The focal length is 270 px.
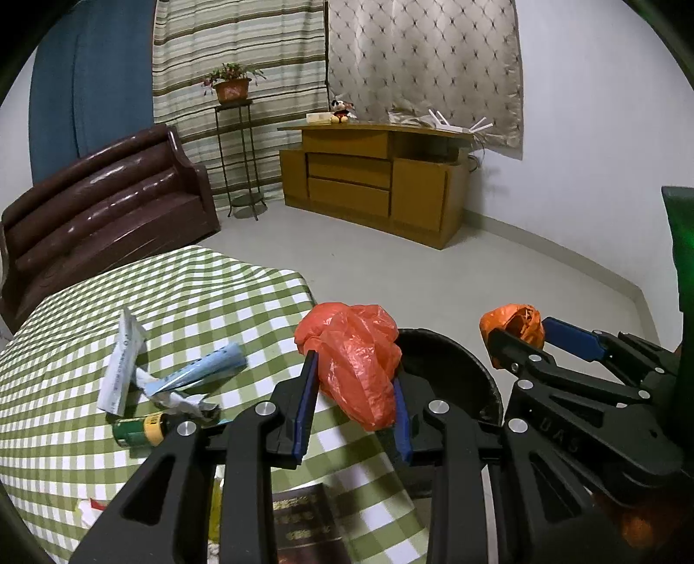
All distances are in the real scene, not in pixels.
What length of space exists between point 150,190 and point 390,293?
1.885 meters

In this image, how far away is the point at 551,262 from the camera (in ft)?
4.599

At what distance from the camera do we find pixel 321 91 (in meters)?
1.791

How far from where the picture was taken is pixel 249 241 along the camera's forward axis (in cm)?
161.0

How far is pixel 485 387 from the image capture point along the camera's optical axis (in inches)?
11.48

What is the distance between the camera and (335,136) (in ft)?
4.619

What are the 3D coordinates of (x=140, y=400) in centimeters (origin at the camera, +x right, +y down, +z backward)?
(-17.3, 8.9, -15.4)

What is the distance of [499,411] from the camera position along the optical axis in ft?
0.834

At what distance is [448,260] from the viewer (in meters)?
1.378

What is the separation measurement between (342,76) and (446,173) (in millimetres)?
1359

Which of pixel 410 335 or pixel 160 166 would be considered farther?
pixel 160 166

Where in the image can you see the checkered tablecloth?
(64, 434)

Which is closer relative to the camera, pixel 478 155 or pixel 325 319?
pixel 325 319

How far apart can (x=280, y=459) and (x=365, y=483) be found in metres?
0.087

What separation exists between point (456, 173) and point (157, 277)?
142.4 cm

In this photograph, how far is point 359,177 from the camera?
59.42 inches

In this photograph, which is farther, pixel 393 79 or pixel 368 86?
pixel 368 86

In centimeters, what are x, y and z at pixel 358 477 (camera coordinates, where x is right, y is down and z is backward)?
(0.4, 10.3, -12.2)

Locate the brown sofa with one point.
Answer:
(108, 208)
